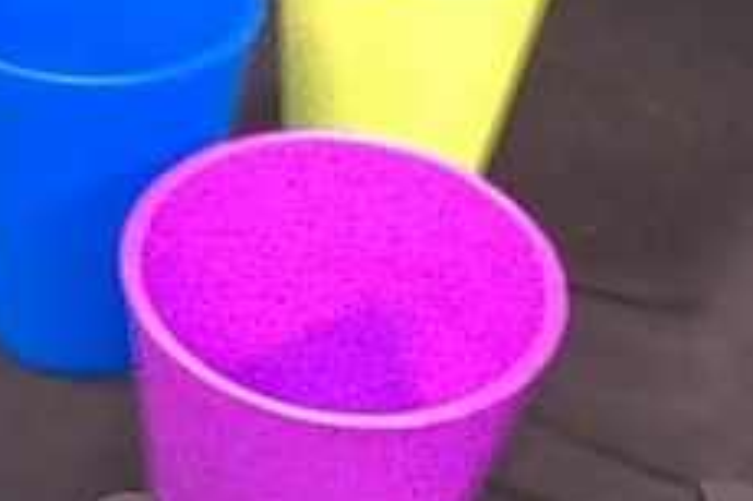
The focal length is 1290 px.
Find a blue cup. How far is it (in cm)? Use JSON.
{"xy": [90, 27], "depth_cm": 27.6}
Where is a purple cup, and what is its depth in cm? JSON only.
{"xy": [345, 302], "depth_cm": 23.2}
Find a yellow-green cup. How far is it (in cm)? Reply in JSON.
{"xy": [394, 40], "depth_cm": 26.4}
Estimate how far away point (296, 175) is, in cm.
21.6
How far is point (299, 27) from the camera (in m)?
0.280
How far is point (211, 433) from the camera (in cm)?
17.5
